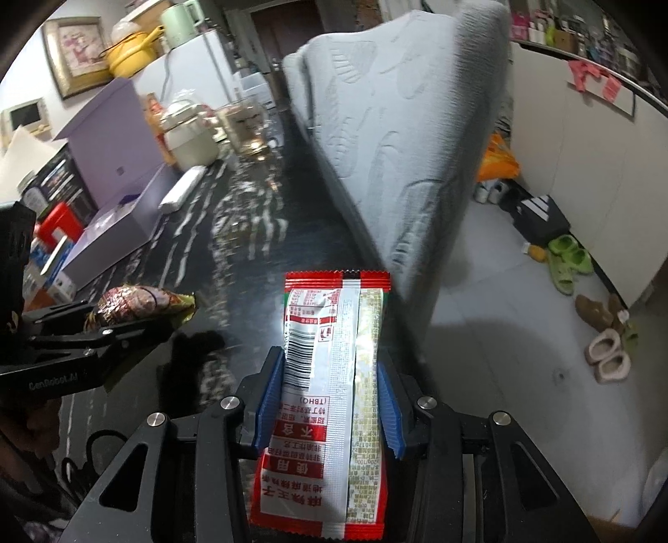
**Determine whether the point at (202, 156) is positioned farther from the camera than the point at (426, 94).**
yes

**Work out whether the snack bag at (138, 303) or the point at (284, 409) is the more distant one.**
the snack bag at (138, 303)

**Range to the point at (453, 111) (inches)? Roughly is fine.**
5 in

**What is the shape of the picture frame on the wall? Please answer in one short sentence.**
The picture frame is rectangular.

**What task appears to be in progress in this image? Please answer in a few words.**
Handling small packaged items with grippers

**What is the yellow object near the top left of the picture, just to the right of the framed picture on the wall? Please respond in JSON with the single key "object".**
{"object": "yellow pot"}

